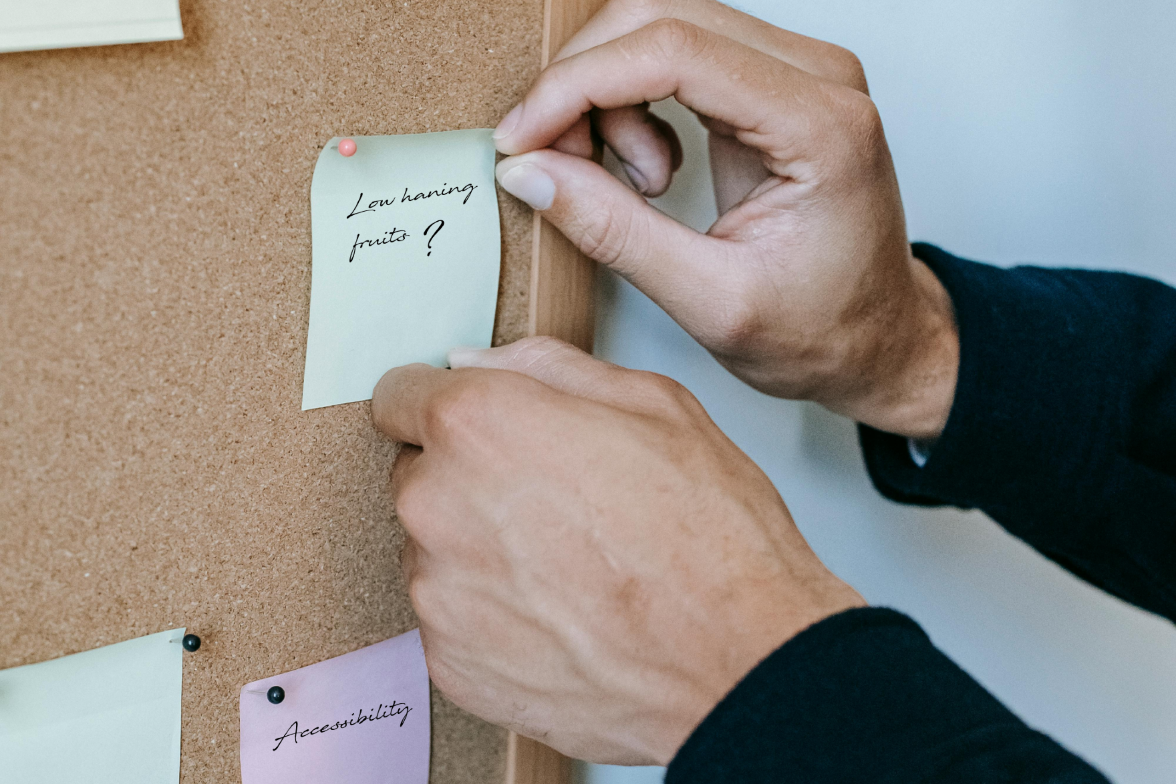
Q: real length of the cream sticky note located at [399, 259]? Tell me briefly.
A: Somewhere around 0.077 m.
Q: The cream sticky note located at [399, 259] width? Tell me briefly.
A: Just about 0.052 m.
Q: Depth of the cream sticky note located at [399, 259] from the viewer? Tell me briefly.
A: Roughly 0.249 m from the viewpoint.
